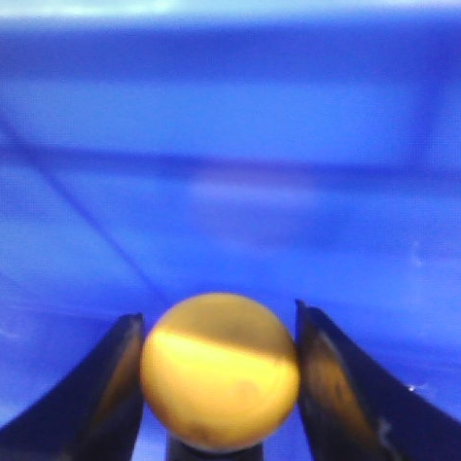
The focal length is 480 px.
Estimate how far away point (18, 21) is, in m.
0.07
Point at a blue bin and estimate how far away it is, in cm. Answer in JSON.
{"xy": [122, 155], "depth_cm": 9.1}
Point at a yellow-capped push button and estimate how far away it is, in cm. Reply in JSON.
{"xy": [219, 366], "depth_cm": 10.7}
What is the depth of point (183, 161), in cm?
8.9
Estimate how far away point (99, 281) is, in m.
0.17
